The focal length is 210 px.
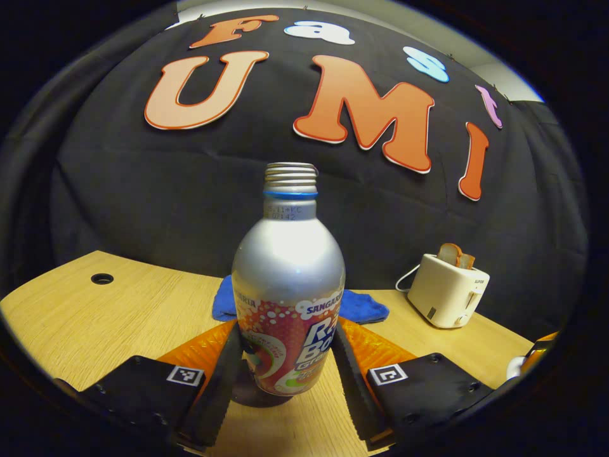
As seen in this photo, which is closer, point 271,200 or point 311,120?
point 271,200

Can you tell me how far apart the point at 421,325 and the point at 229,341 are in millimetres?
459

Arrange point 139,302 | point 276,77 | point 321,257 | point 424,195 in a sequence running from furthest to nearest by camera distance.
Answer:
point 424,195 → point 276,77 → point 139,302 → point 321,257

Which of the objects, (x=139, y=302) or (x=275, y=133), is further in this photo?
(x=275, y=133)

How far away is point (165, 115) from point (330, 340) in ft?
1.777

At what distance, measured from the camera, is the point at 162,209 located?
366 millimetres

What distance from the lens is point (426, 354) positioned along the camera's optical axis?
0.812 feet

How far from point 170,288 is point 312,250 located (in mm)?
383

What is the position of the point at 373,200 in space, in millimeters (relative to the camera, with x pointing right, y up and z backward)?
(162, 73, -452)

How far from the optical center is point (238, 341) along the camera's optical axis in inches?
4.22

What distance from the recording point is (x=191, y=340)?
93mm

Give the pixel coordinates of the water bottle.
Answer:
[288, 279]

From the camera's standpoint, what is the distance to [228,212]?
0.400 meters

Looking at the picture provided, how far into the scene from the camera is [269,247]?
89 millimetres

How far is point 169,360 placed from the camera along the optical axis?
0.066 meters

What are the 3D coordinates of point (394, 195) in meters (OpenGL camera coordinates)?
(0.221, 0.092, -0.458)

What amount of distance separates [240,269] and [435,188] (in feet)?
1.897

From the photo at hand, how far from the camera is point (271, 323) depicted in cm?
8.9
